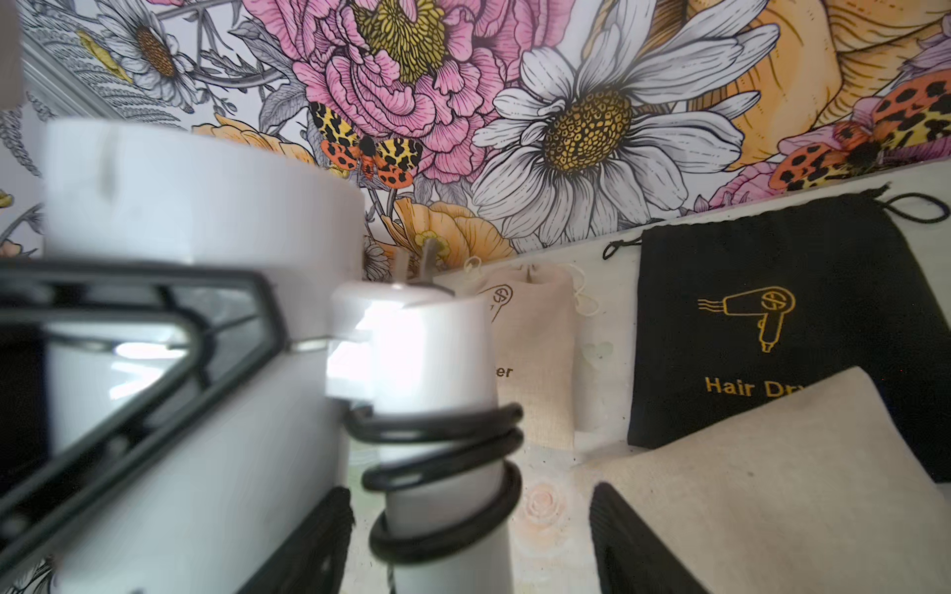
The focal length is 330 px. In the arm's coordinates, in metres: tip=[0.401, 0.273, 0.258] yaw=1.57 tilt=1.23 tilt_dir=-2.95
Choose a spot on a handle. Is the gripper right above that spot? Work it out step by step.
Handle: at (431, 349)
Going straight down, the gripper lands at: (468, 500)
Gap right in the image: about 0.011 m (measured parallel to the ground, though from here the point appears left of the landing spot)
Gap up in the image: about 0.021 m
Image right, in the arm's axes = (cos(yaw), sin(yaw)) = (cos(1.57), sin(1.57)) = (0.001, 1.000)
Image up, in the arm's axes = (-sin(yaw), cos(yaw)) = (-1.000, 0.001)
Move = gap right * image right + gap up * image up = 0.011 * (0.001, 1.000) + 0.021 * (-1.000, 0.001) = (-0.021, 0.011) m
Goal = tip + move = (0.401, 0.273) + (-0.021, 0.011) = (0.380, 0.284) m
Length of the move = sqrt((-0.021)^2 + 0.011^2) = 0.024 m
Lined up (within 0.02 m)? 0.024 >= 0.02, so no
